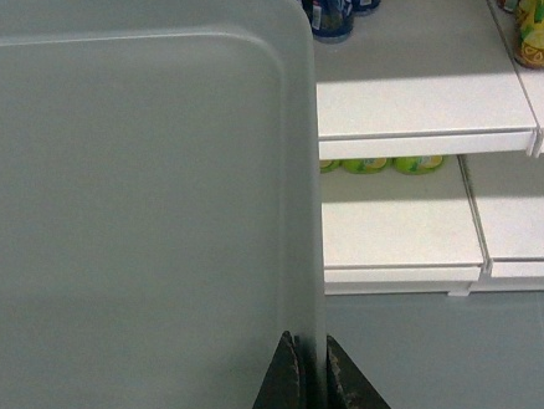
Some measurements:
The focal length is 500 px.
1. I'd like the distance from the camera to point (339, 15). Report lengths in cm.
Approximately 80.4 centimetres.
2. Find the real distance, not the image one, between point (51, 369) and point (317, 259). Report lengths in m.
Just about 0.062 metres.
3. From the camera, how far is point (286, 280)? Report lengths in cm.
Its depth is about 11.3 centimetres.
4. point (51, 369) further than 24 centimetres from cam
no
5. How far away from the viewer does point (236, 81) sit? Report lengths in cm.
15.3 centimetres, roughly.
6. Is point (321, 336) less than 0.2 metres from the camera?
yes
